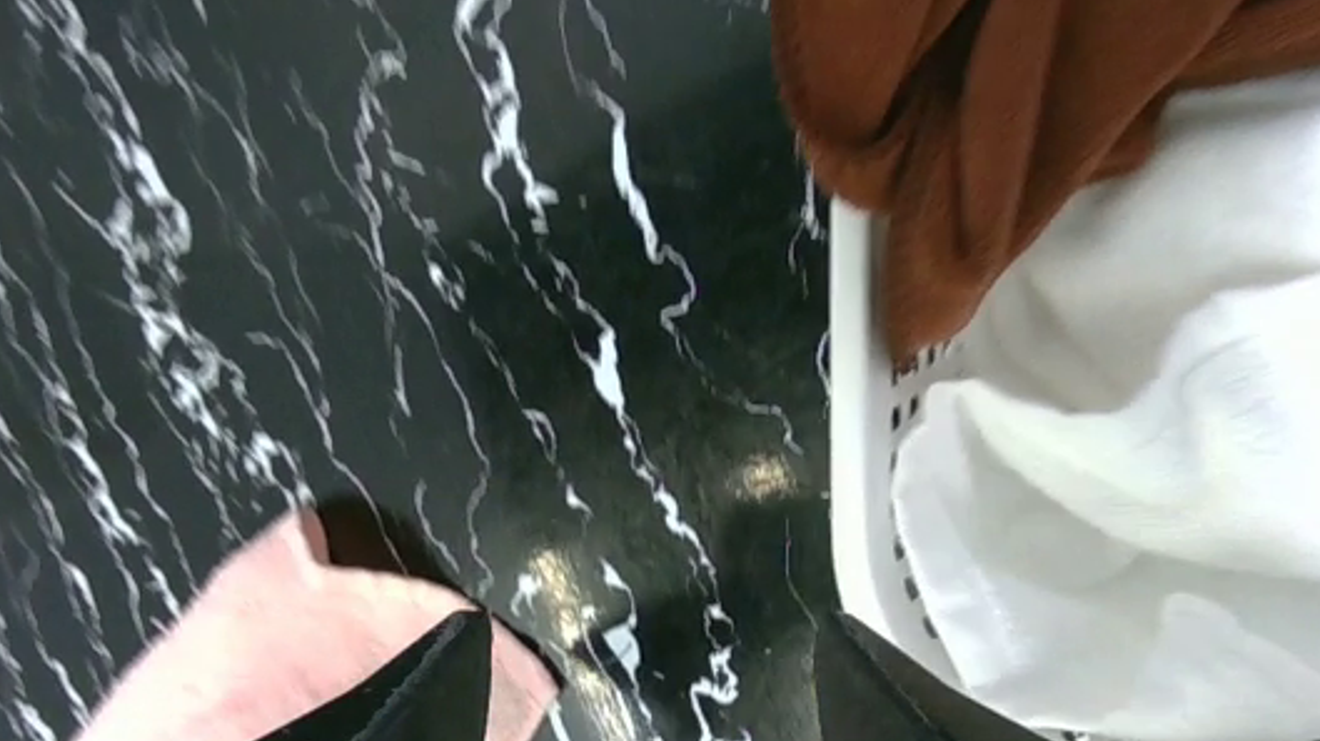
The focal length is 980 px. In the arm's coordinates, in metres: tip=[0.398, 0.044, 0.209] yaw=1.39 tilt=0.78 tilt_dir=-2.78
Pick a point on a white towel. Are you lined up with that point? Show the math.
White towel: at (1176, 497)
Spot straight below the gripper: (852, 499)
Offset right in the picture ≈ 0.073 m
Offset up in the picture ≈ -0.001 m
Picture right, in the arm's axes = (cos(yaw), sin(yaw)) = (cos(1.39), sin(1.39)) = (0.180, 0.984)
Picture up, in the arm's axes = (-sin(yaw), cos(yaw)) = (-0.984, 0.180)
Move = offset right · picture right + offset up · picture up = 0.073 · (0.180, 0.984) + (-0.001) · (-0.984, 0.180) = (0.014, 0.072) m
Goal = tip + move = (0.398, 0.044) + (0.014, 0.072) = (0.412, 0.116) m
Length of the move = √(0.014² + 0.072²) = 0.073 m
Lined up (within 0.02 m)? 0.073 ≥ 0.02, so no
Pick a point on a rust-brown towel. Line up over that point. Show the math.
Rust-brown towel: at (981, 56)
Spot straight below the gripper: (852, 499)
Offset right in the picture ≈ 0.028 m
Offset up in the picture ≈ 0.099 m
Picture right, in the arm's axes = (cos(yaw), sin(yaw)) = (cos(1.39), sin(1.39)) = (0.180, 0.984)
Picture up, in the arm's axes = (-sin(yaw), cos(yaw)) = (-0.984, 0.180)
Move = offset right · picture right + offset up · picture up = 0.028 · (0.180, 0.984) + 0.099 · (-0.984, 0.180) = (-0.092, 0.045) m
Goal = tip + move = (0.398, 0.044) + (-0.092, 0.045) = (0.306, 0.089) m
Length of the move = √((-0.092)² + 0.045²) = 0.102 m
Already lined up (within 0.02 m)? 0.102 ≥ 0.02, so no
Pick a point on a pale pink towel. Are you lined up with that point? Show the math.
Pale pink towel: at (283, 629)
Spot straight below the gripper: (852, 499)
Offset right in the picture ≈ -0.293 m
Offset up in the picture ≈ -0.105 m
Picture right, in the arm's axes = (cos(yaw), sin(yaw)) = (cos(1.39), sin(1.39)) = (0.180, 0.984)
Picture up, in the arm's axes = (-sin(yaw), cos(yaw)) = (-0.984, 0.180)
Move = offset right · picture right + offset up · picture up = -0.293 · (0.180, 0.984) + (-0.105) · (-0.984, 0.180) = (0.051, -0.307) m
Goal = tip + move = (0.398, 0.044) + (0.051, -0.307) = (0.449, -0.263) m
Length of the move = √(0.051² + (-0.307)²) = 0.311 m
Lined up (within 0.02 m)? 0.311 ≥ 0.02, so no
